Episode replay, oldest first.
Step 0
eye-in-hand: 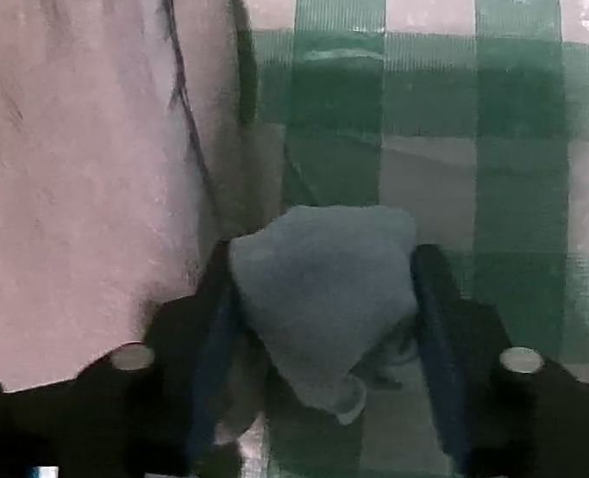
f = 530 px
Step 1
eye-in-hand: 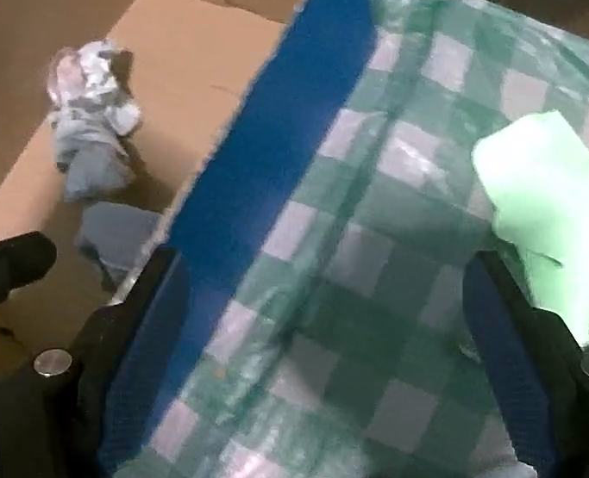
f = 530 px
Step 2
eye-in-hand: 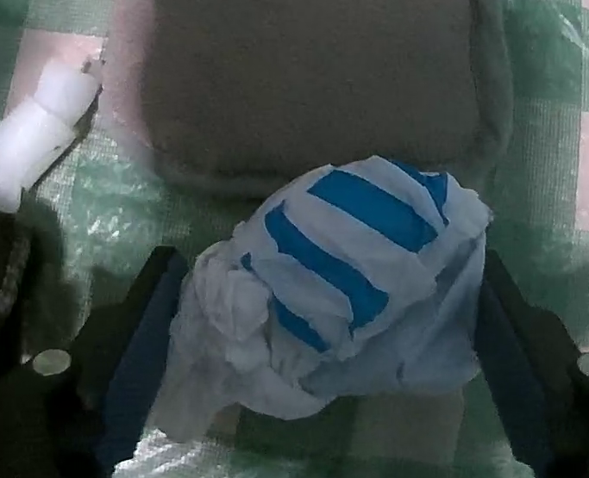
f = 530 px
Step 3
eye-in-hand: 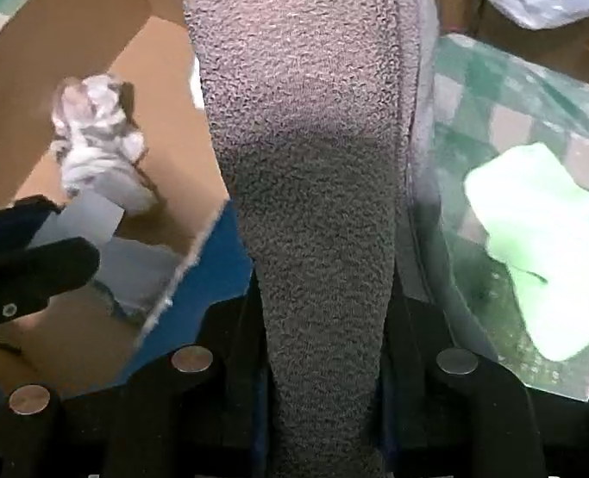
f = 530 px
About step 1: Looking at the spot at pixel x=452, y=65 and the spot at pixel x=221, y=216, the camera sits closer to the spot at pixel x=221, y=216.
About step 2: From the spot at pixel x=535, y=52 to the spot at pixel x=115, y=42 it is 0.119 m.
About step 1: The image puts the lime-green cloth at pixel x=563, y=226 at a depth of 0.263 m.
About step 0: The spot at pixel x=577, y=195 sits 0.145 m from the camera.
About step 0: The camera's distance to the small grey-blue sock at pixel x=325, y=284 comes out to 0.112 m.
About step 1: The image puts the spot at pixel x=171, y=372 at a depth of 0.281 m.
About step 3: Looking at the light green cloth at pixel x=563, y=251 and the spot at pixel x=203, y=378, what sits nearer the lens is the spot at pixel x=203, y=378.
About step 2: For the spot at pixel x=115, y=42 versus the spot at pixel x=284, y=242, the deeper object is the spot at pixel x=115, y=42.
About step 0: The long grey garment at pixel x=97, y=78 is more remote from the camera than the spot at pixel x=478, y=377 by 0.053 m.
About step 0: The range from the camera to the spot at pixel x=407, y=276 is 0.113 m.
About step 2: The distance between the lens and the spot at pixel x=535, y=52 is 0.137 m.
